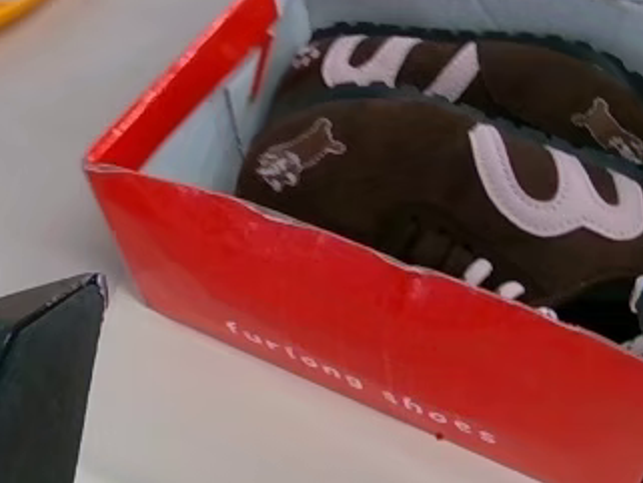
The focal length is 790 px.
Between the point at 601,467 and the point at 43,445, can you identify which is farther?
the point at 601,467

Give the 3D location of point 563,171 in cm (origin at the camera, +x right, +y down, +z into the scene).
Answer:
(7.5, -2.2, 24.7)

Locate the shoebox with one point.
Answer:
(349,315)

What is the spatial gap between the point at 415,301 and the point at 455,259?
0.105ft

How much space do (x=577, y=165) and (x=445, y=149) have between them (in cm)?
4.3

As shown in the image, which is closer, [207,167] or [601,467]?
[601,467]

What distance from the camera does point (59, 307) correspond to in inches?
3.46

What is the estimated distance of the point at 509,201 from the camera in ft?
0.795

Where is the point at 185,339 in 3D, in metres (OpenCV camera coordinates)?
(-0.052, 0.038, 0.303)

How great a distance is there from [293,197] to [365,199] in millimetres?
23

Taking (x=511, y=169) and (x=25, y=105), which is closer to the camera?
(x=511, y=169)

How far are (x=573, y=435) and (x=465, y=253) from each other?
0.062 m

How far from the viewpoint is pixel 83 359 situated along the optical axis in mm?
97

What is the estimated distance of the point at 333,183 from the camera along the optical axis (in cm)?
25.1

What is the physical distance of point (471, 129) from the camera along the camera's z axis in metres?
0.249

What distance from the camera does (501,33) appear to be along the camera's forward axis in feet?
0.980

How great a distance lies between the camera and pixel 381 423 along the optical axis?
0.273 meters

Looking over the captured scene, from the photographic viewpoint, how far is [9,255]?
34.2 centimetres
